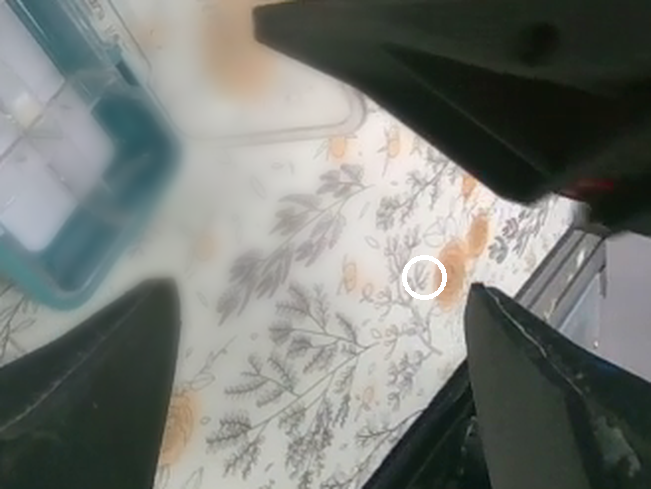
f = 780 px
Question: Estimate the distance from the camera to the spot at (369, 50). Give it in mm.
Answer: 167 mm

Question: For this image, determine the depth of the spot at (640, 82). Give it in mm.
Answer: 125 mm

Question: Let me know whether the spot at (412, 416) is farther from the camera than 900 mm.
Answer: no

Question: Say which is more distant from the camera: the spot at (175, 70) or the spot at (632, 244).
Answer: the spot at (632, 244)

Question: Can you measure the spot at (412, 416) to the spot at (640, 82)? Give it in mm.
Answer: 330 mm

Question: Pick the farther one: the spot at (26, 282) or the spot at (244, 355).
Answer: the spot at (244, 355)

